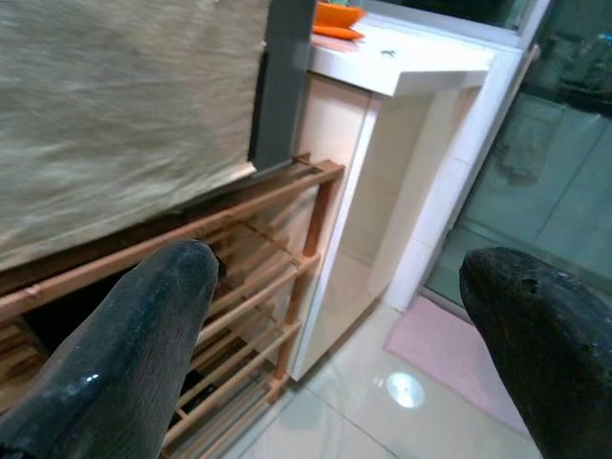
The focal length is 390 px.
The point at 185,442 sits 80.3 cm from the camera.
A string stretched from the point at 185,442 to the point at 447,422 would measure 63.6 cm.
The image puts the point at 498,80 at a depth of 93.6 cm.
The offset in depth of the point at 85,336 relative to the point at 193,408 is -59.2 cm.
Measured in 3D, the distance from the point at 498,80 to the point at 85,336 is 107.5 cm.
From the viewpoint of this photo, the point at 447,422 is 97.6 cm away.
